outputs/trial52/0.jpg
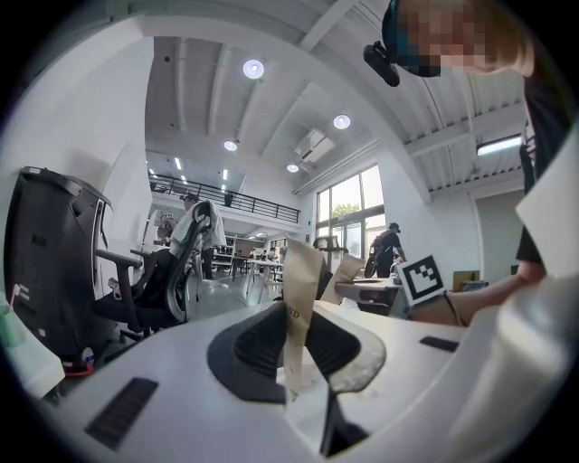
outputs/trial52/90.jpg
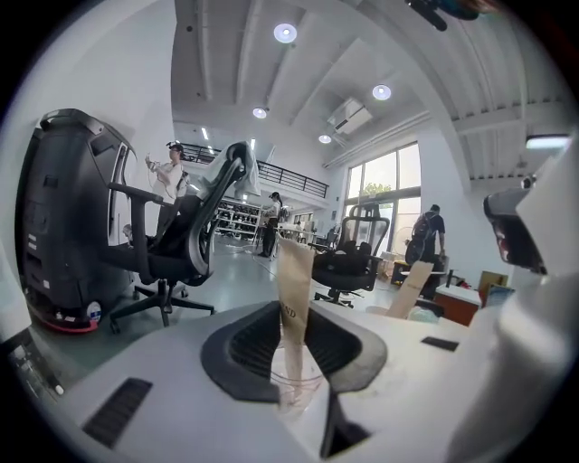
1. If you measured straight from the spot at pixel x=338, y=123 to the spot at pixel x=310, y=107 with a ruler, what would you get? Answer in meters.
1.58
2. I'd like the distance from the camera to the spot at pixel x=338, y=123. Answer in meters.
3.71
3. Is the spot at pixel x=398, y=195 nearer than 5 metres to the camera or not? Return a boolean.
True
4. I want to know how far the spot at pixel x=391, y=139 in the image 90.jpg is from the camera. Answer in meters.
3.45
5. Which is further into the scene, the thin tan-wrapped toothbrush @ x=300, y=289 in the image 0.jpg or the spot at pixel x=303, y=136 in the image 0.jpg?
spot at pixel x=303, y=136 in the image 0.jpg
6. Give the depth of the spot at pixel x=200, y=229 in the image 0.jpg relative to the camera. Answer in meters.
0.71
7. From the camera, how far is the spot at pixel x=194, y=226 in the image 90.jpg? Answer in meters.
0.55
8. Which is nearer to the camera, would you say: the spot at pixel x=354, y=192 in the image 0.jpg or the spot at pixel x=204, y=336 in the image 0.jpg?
spot at pixel x=204, y=336 in the image 0.jpg
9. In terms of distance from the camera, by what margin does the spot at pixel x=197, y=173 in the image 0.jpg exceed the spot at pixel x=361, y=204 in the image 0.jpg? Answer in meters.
1.13
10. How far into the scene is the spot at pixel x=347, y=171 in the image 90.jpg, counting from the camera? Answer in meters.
5.40
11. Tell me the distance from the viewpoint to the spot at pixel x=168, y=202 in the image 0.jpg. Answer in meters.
4.32
